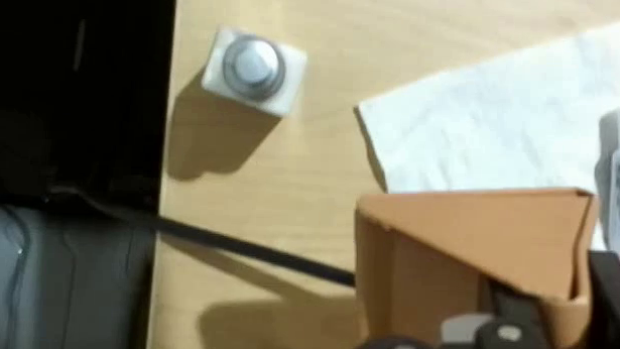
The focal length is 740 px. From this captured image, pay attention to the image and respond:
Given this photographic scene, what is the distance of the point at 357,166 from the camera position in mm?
315

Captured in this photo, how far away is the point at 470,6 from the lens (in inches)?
12.23

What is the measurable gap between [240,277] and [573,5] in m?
0.18

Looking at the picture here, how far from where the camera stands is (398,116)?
12.25 inches

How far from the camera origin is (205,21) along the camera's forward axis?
0.31 metres

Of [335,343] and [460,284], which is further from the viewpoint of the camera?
[335,343]

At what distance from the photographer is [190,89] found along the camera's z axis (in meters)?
0.31

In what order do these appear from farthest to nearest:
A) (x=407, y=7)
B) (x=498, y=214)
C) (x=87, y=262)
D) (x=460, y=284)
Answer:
1. (x=87, y=262)
2. (x=407, y=7)
3. (x=498, y=214)
4. (x=460, y=284)

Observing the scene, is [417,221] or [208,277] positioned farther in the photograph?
[208,277]

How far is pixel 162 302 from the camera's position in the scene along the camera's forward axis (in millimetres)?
316

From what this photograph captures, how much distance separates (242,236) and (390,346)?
0.20 m

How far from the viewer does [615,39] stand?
31.4 cm

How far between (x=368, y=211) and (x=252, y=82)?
6.4cm

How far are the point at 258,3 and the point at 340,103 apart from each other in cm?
5.0

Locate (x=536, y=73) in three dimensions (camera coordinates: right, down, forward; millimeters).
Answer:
(98, -44, 314)

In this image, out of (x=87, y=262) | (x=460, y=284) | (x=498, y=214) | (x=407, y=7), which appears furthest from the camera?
(x=87, y=262)

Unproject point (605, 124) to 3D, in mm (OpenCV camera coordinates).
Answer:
(131, -23, 317)

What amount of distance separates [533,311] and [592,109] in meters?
0.21

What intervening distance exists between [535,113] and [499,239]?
0.16 m

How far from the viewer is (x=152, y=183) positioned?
0.88 m

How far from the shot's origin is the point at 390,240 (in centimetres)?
18.1

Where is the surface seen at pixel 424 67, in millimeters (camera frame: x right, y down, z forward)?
(49, -45, 312)

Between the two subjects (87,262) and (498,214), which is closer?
(498,214)
